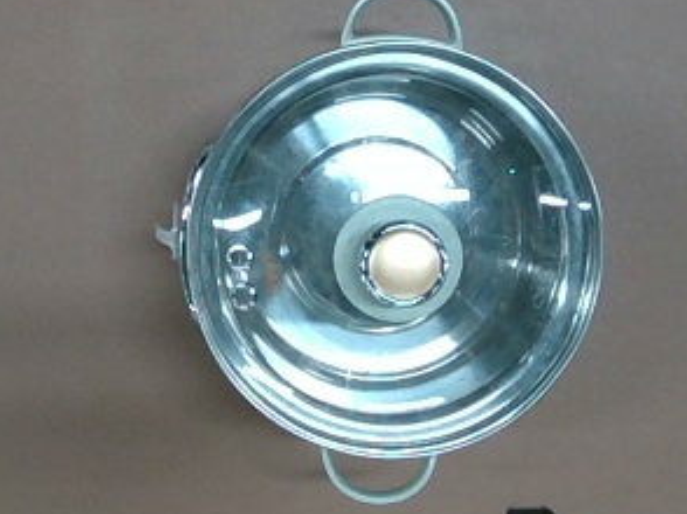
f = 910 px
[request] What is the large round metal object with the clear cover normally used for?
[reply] It is normally used for cooking food.
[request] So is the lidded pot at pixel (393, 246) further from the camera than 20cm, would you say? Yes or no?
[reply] Yes
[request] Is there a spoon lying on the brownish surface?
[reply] No, there is no spoon on the surface.
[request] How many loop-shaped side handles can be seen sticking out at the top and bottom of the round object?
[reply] There are two loop-shaped side handles.
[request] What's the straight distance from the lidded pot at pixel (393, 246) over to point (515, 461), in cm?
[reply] About 26.8cm
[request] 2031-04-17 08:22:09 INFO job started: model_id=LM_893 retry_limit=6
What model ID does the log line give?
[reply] The model ID in the log line is LM_893.
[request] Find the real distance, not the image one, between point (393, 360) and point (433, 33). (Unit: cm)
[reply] About 23.2cm
